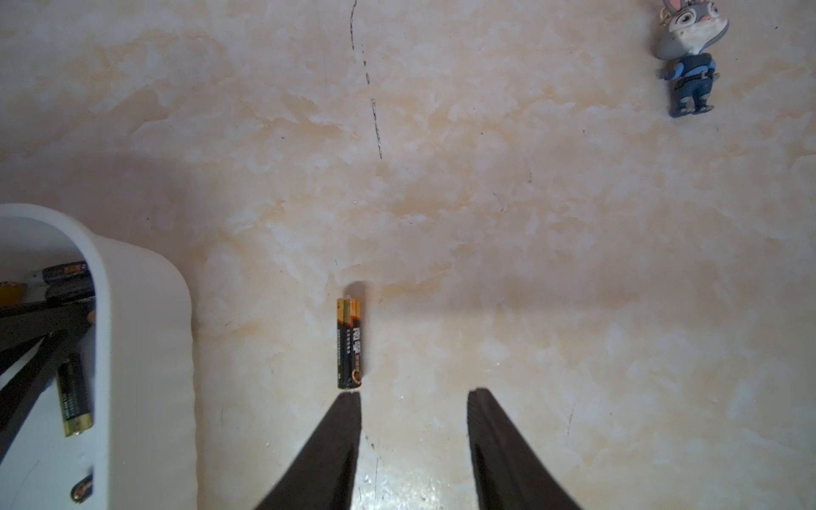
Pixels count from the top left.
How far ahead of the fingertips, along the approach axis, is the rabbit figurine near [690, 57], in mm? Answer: approximately 164 millimeters
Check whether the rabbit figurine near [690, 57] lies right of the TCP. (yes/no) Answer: yes
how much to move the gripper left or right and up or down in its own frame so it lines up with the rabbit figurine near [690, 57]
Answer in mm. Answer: right: 186 millimeters, then up: 111 millimeters
